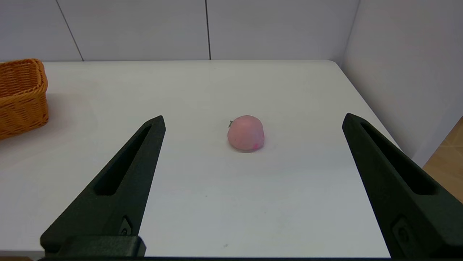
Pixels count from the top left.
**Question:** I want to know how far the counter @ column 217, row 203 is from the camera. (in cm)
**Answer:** Looks like 32.8 centimetres.

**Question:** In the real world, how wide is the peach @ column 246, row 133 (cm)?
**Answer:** Looks like 6.2 centimetres.

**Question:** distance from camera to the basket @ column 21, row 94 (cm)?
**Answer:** Looks like 42.0 centimetres.

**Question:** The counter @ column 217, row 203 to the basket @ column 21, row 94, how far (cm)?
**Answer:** ~40.7 centimetres

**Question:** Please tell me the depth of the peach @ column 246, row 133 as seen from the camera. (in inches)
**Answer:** Its depth is about 15.0 inches.

